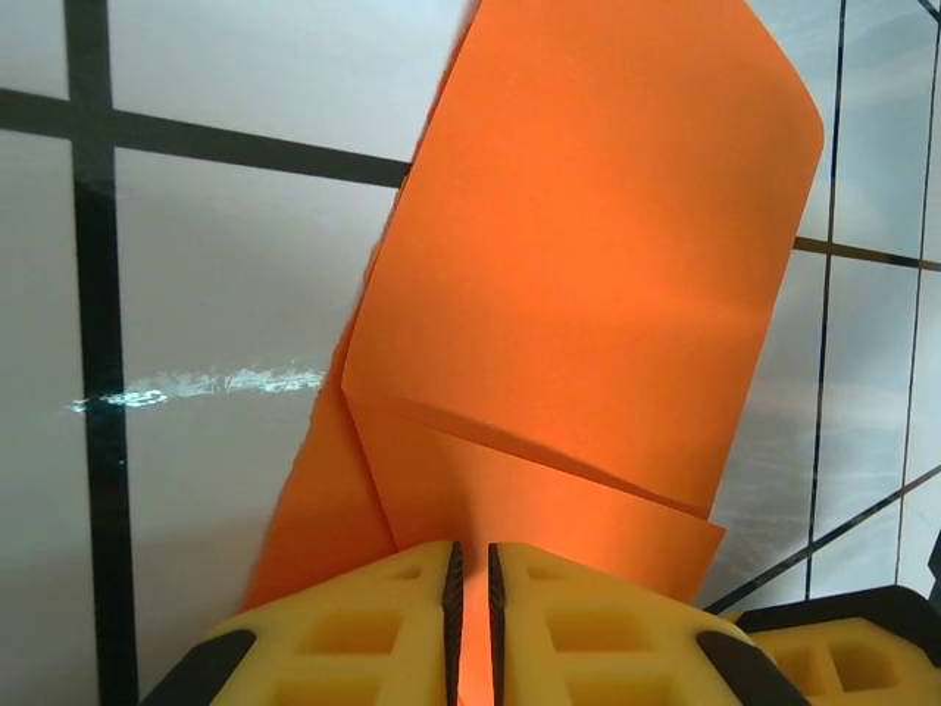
Along the camera's viewing axis, the paper near (x=588, y=280) is 0.11 m out.
You point straight at the paper near (x=588, y=280) after moving 0.02 m to the right and 0.04 m up.
